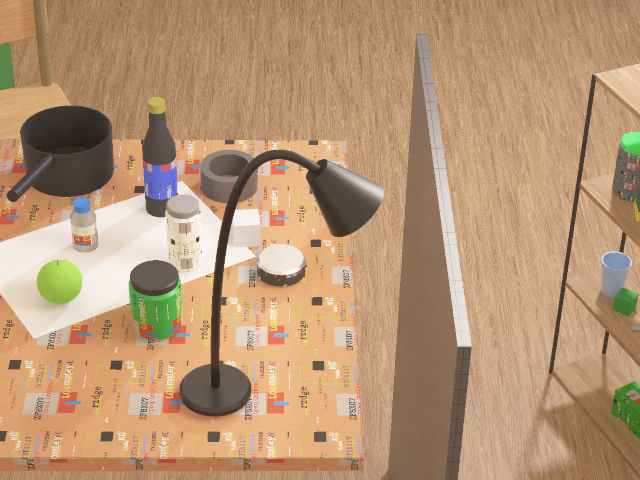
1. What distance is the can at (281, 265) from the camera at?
around 2.66 metres
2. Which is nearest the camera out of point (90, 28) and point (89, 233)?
point (89, 233)
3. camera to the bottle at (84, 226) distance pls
around 2.70 metres
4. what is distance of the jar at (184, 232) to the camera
around 2.64 metres
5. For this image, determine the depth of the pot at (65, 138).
around 2.99 metres
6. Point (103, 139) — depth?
around 2.96 metres
